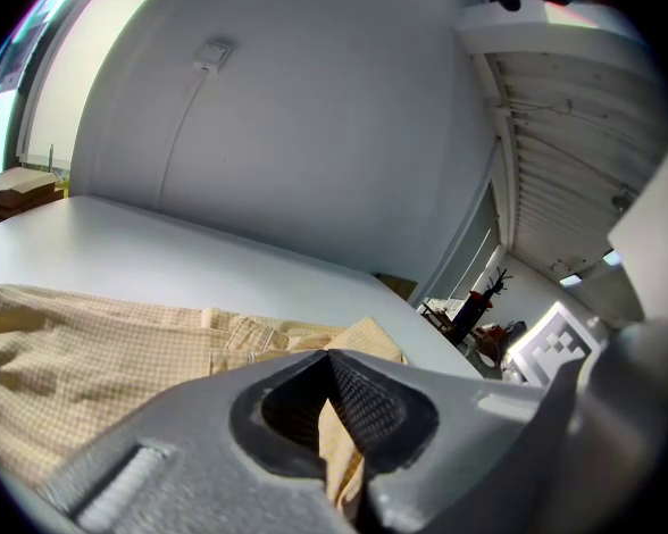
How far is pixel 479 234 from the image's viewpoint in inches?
90.61

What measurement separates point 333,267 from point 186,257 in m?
0.455

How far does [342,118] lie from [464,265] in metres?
2.986

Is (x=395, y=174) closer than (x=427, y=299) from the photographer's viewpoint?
Yes

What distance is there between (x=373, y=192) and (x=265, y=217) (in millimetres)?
486

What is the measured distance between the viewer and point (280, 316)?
272mm

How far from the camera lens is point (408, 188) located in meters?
0.830

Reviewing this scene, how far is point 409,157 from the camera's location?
73.5 centimetres

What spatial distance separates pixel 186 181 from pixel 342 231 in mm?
624

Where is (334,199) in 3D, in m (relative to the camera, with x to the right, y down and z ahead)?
(0.003, -0.277, 0.673)

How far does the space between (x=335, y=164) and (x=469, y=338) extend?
5067 mm

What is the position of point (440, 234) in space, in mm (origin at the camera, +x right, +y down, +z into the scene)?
(848, -258, 1240)

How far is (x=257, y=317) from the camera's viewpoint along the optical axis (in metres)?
0.237

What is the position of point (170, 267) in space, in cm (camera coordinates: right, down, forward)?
(-28.4, 0.1, 22.9)

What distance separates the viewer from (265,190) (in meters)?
0.530

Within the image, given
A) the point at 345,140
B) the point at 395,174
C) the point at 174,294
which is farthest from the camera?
the point at 395,174

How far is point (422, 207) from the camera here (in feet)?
3.159

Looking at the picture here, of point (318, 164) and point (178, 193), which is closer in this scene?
point (178, 193)

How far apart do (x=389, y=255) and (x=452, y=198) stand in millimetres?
711

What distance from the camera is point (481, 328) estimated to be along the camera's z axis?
3533 millimetres

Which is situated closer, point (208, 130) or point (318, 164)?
point (208, 130)

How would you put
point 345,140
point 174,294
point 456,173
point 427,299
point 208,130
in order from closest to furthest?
point 174,294 < point 208,130 < point 345,140 < point 456,173 < point 427,299

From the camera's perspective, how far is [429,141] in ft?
2.423
